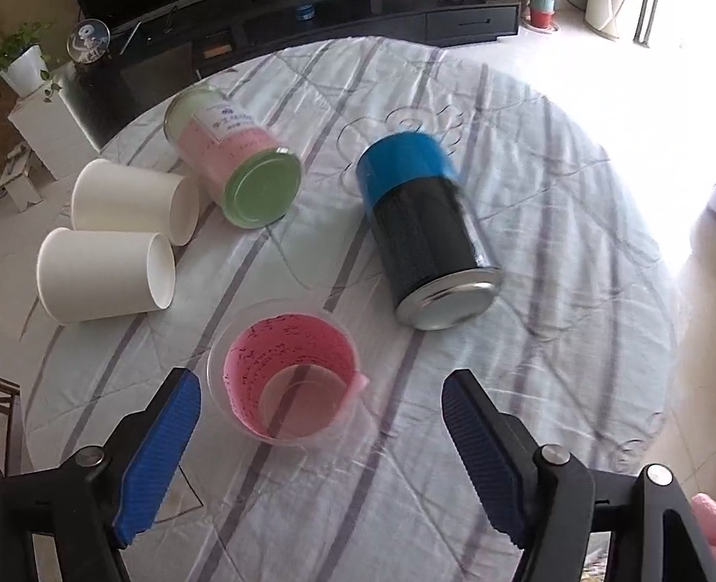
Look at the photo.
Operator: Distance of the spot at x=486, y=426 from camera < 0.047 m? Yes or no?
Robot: no
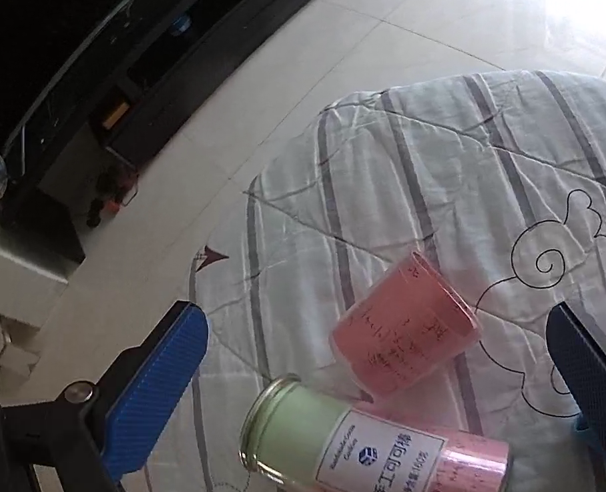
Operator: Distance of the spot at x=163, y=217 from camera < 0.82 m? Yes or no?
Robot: no
